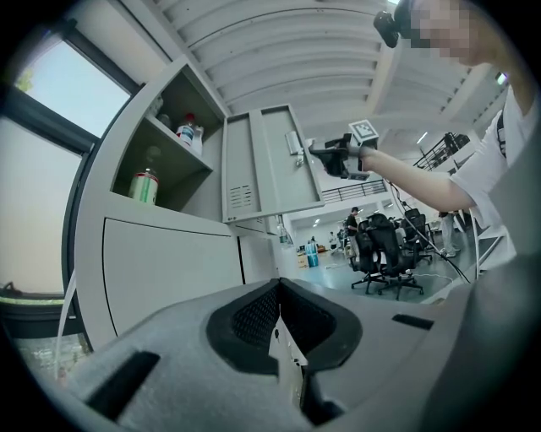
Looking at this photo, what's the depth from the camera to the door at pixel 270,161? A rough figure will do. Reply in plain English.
The door at pixel 270,161 appears at a camera distance of 15 inches.
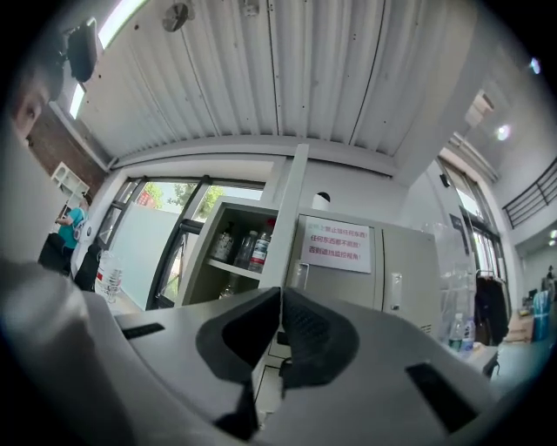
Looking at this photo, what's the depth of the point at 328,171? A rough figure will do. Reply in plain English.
The point at 328,171 appears at a camera distance of 44 inches.
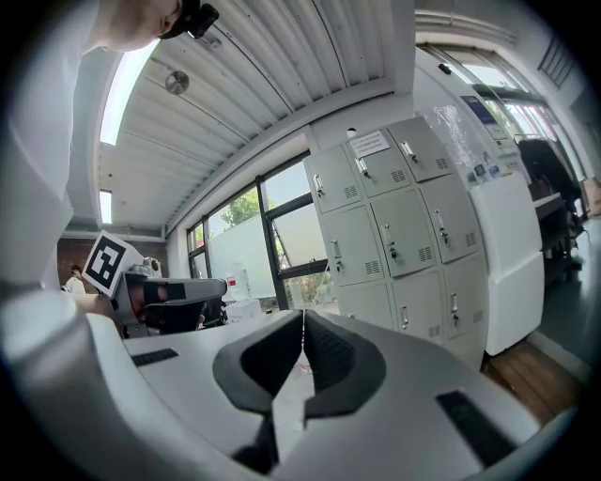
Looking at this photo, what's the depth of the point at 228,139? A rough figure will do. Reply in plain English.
The point at 228,139 appears at a camera distance of 61 inches.
